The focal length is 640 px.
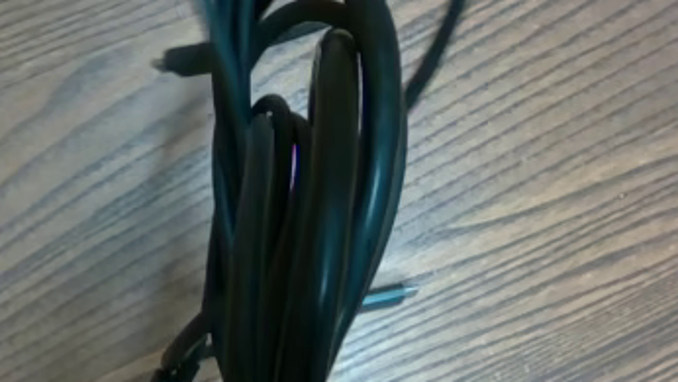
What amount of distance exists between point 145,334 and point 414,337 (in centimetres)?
10.8

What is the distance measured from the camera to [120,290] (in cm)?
23.9

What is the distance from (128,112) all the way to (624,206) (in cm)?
21.4

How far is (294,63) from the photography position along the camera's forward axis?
0.27 m

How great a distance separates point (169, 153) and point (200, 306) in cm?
6.2

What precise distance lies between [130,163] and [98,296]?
54 mm

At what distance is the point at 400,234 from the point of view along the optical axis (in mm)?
267

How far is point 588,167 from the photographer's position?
29.0 cm

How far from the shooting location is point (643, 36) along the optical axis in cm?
30.6

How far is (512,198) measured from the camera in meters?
0.28

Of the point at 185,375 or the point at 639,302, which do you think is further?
the point at 639,302

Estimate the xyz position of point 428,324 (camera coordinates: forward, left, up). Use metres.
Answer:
(0.263, -0.036, -0.055)

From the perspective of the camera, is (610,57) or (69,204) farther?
(610,57)

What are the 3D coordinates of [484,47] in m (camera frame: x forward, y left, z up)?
(0.289, -0.062, 0.061)

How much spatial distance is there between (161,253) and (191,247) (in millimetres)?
12

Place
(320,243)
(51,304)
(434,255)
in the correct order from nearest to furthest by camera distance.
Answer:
(320,243) → (51,304) → (434,255)

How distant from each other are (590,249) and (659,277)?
3.3cm

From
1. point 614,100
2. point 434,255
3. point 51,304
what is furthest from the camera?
point 614,100

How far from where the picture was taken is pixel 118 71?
254 millimetres

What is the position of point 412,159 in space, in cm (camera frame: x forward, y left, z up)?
(27.3, -3.0, 1.3)

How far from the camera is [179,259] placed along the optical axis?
0.25 metres

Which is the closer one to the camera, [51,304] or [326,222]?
[326,222]

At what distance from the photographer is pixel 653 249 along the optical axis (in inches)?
11.40
